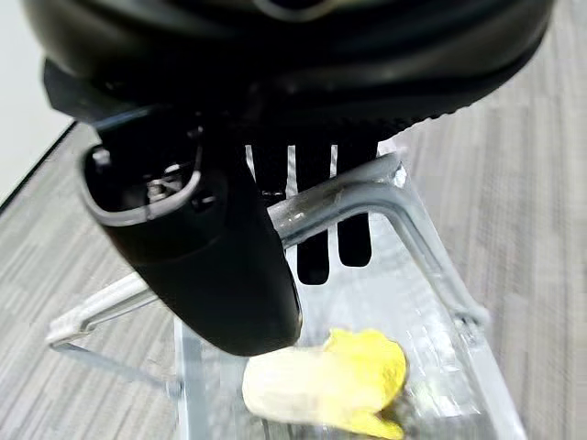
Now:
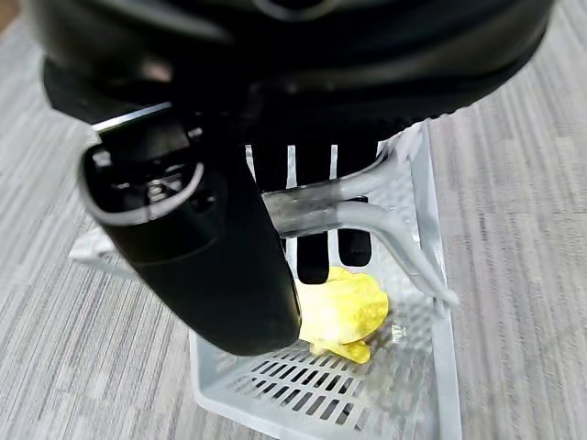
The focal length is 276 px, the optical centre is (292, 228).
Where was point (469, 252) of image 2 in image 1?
[566, 291]
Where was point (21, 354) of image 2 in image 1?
[127, 321]
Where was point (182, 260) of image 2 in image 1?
on the gripper
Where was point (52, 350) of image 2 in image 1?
[150, 322]
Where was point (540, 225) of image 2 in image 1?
out of view
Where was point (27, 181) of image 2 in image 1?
hidden
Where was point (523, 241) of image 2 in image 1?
out of view
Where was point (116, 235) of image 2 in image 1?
on the gripper
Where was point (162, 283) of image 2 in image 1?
on the gripper
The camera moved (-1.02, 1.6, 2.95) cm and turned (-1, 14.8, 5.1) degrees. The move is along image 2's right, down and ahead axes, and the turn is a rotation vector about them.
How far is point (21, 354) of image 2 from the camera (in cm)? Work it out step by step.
Match in image 1: (127, 321)
Lens distortion: small
With the camera's turn undone = (127, 321) rotated by (1, -14.8, -5.1) degrees = (23, 356)
Disparity in x = 23 - 21 = 2 px, too small to triangulate
Depth ≈ 79.4 cm
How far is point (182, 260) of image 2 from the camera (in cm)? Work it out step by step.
Match in image 1: it moves with the camera, so can't triangulate
Depth ≈ 6.0 cm
